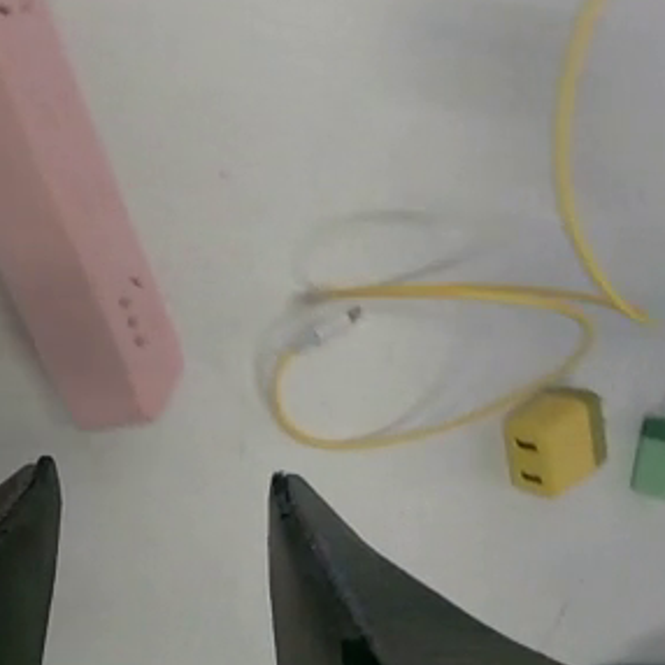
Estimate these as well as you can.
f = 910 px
To set a cup down right next to the plug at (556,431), which side of the image should it go on, left or right? -> right
Sweeping sideways from the photo's centre, which direction gets you to the edge without ever passing the plug, left or right? -> left
